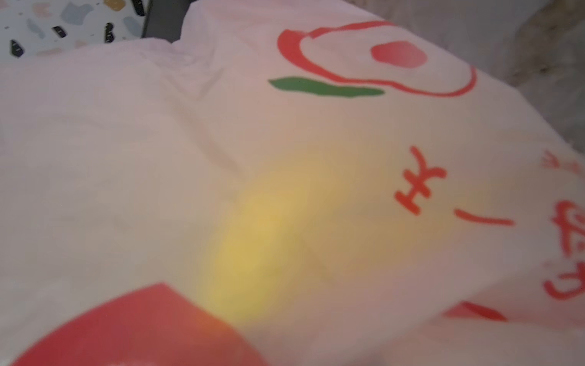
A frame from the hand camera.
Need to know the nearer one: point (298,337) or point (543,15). point (298,337)
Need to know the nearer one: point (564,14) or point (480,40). point (564,14)
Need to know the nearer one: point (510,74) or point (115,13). point (510,74)
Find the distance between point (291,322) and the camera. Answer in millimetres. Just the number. 72
